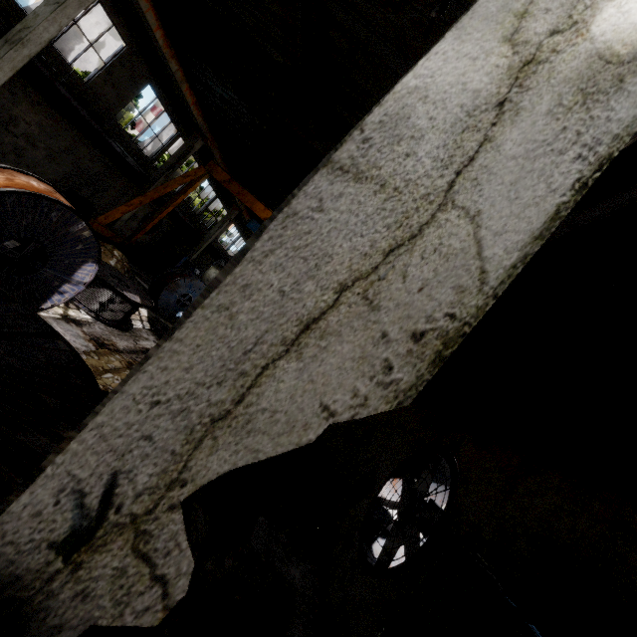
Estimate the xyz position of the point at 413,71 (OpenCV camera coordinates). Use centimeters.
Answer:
(21, -54, 69)

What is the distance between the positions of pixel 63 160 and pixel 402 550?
823 inches

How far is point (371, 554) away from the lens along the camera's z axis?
513 cm

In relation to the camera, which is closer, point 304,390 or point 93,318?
point 304,390

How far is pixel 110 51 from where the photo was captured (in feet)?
252

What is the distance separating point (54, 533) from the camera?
1.90 ft

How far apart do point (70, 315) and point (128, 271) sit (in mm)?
7270

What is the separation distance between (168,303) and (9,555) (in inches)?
501

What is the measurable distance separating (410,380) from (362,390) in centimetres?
10

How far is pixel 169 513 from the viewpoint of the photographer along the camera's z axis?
0.59m

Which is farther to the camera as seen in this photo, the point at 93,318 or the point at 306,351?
the point at 93,318

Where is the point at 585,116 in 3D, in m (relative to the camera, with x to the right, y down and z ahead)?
(0.58, -0.44, 0.69)

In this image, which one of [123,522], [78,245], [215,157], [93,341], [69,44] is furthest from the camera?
[69,44]

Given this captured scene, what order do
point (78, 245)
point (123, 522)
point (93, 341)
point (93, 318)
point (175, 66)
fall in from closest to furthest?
point (123, 522)
point (78, 245)
point (93, 341)
point (93, 318)
point (175, 66)

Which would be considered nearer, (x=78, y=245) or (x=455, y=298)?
(x=455, y=298)

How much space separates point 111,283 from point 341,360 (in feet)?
28.9

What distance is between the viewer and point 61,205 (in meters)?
4.71

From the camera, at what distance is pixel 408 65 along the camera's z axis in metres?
7.77

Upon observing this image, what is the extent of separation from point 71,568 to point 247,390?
0.44 meters

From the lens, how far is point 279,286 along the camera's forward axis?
64 cm

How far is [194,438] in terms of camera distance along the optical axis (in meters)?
0.60

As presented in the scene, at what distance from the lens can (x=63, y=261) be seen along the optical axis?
520cm

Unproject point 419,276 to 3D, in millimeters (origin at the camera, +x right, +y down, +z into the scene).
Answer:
(205, -86, 646)
